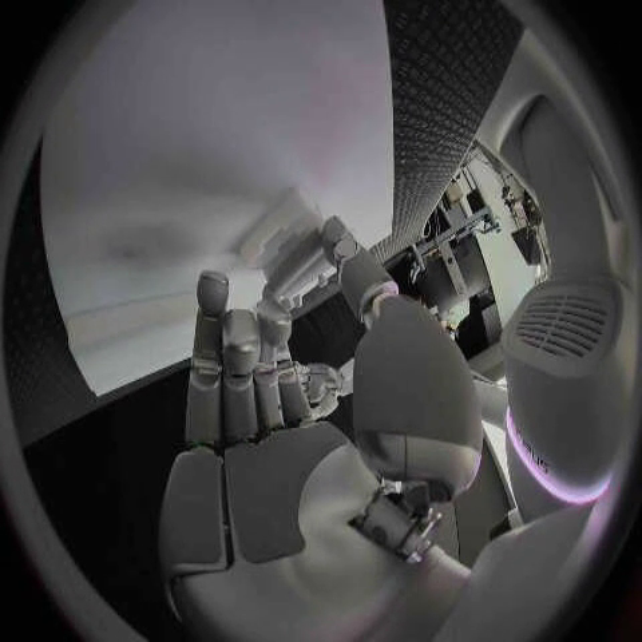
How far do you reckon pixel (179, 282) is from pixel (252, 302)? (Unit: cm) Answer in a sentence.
My estimate is 13.1 cm.
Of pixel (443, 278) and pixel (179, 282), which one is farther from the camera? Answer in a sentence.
That's pixel (443, 278).
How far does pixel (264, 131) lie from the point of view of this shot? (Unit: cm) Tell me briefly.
Close to 5.5 cm.
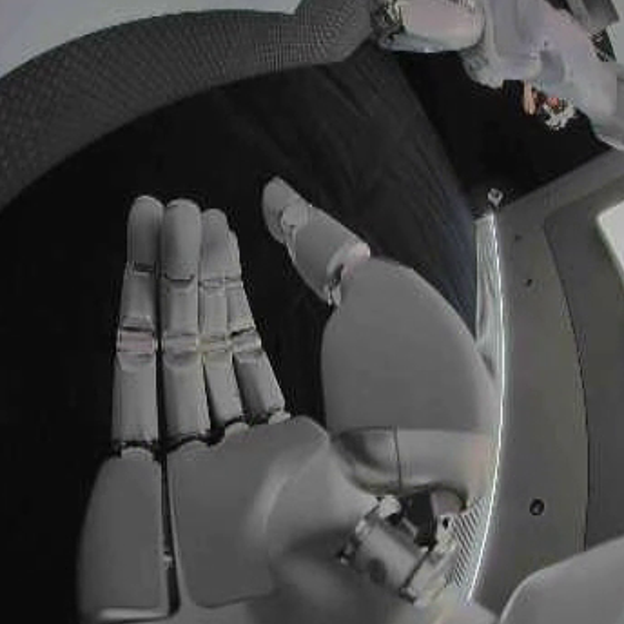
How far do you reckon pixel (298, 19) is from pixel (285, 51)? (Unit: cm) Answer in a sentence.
My estimate is 7.3 cm.
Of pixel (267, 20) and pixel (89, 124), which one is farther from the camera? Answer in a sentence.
That's pixel (267, 20).
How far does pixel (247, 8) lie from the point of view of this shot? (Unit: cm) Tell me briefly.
Close to 17.9 cm.
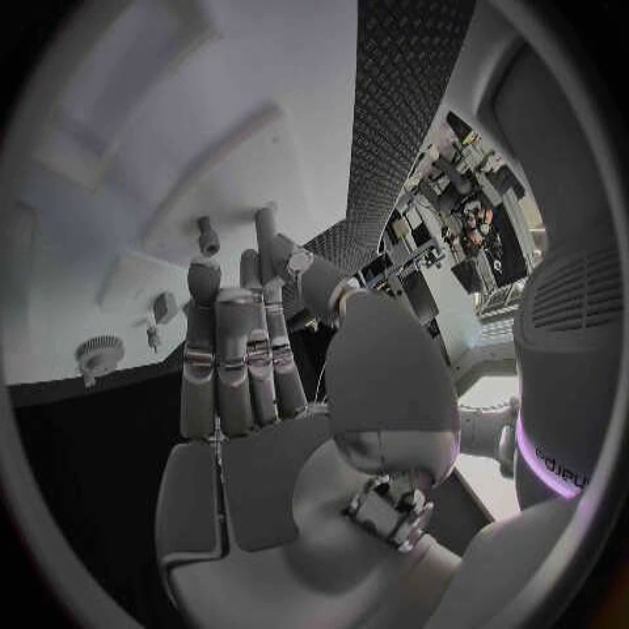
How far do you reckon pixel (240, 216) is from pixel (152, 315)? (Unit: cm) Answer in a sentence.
My estimate is 13.6 cm.
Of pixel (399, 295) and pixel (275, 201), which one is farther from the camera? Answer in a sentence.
That's pixel (399, 295).
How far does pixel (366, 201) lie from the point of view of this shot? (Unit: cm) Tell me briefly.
Close to 22.6 cm.
